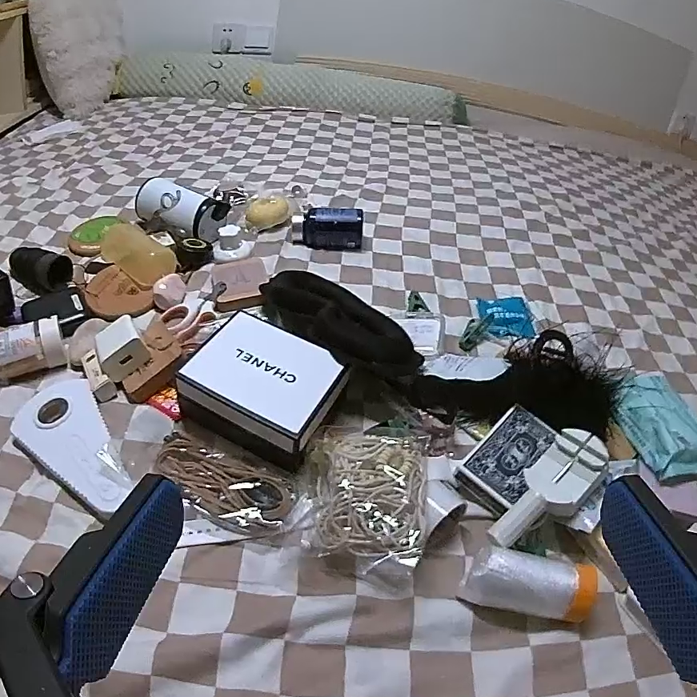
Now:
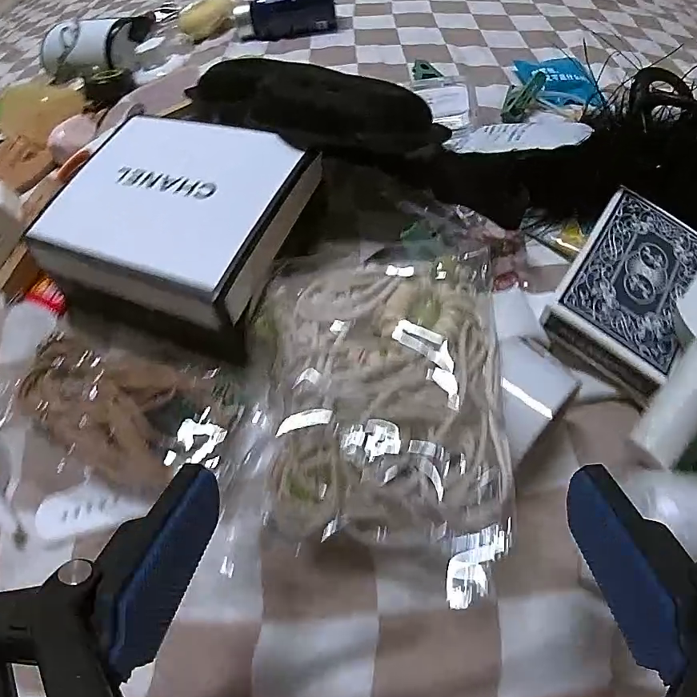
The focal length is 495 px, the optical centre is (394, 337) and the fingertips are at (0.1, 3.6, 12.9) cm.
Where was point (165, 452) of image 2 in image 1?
[254, 508]
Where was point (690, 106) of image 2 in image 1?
[570, 357]
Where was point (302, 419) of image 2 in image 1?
[338, 498]
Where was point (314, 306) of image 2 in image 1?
[344, 451]
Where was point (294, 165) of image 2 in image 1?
[337, 373]
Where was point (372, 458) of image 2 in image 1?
[366, 518]
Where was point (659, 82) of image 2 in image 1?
[552, 341]
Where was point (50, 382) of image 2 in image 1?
[176, 460]
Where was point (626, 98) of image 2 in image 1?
[529, 349]
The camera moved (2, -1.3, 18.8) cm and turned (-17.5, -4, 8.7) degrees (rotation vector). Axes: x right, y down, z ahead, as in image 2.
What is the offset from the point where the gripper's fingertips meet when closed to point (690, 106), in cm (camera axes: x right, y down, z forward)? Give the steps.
Same point in image 1: (570, 357)
Lens distortion: too large to triangulate
Depth by eye ≈ 19.2 cm
Right of the camera ≈ 14.5 cm
Down from the camera ≈ -11.4 cm
Offset = (right, down, depth) - fingertips = (14.5, -11.4, 19.2) - (0.1, 3.6, 12.9) = (14.4, -15.0, 6.3) cm
Between the fingers? no
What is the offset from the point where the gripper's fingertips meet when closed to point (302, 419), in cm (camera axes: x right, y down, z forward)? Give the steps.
Same point in image 1: (338, 498)
Lens distortion: small
With the camera's turn undone = (338, 498) rotated by (17.5, 4, -8.7) degrees = (387, 345)
Shift in x = 387 - 302 = 85 px
Pixels from centre = 387 - 394 = -7 px
Depth = (focal length × move right - pixels from centre × move ahead) / shift = (495 × 2 - (-7) × 18.8) / 85 = (990 - (-131.6)) / 85 = 1121.6 / 85 = 13.2 cm
Right of the camera = (x - centre x) × depth / focal length = (302 - 394) × 13.2 / 495 = -2.5 cm
Down from the camera = (y - centre y) × depth / focal length = (419 - 337) × 13.2 / 495 = 2.2 cm
Offset = (right, down, depth) - fingertips = (-2.5, 2.2, 13.2) - (0.1, 3.6, 12.9) = (-2.6, -1.4, 0.3) cm
Between the fingers? maybe
